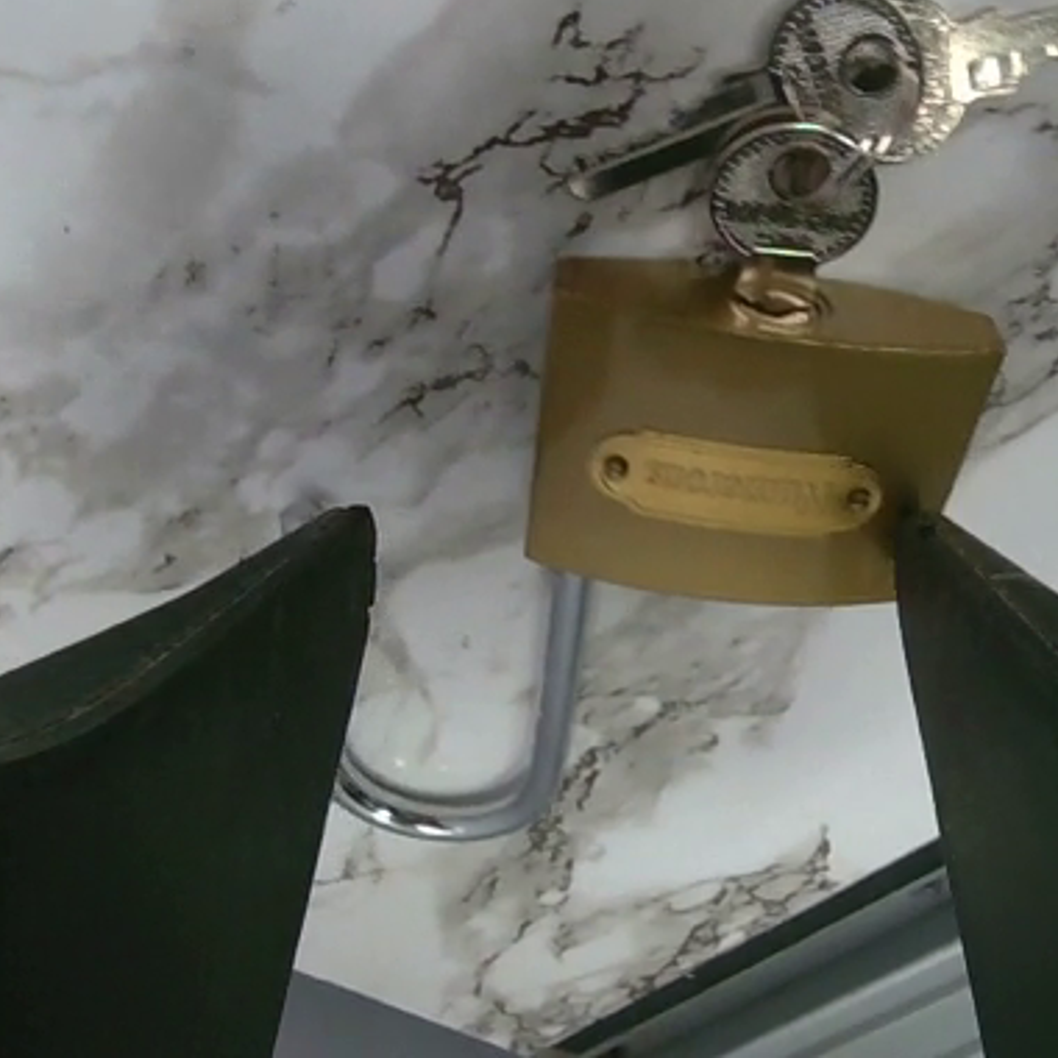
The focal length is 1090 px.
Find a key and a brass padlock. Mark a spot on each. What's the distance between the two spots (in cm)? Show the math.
Key: pixel (794, 187), depth ≈ 13.0 cm
Brass padlock: pixel (744, 424), depth ≈ 13.9 cm
Difference in the image plane ≈ 2.9 cm
Depth difference = 13.9 - 13.0 = 0.9 cm
Straight-line distance = √(difference in the image plane² + depth difference²) = √(2.9² + 0.9²) = 3.0 cm
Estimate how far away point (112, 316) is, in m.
0.144
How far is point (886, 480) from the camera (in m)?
0.145
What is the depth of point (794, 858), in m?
0.223
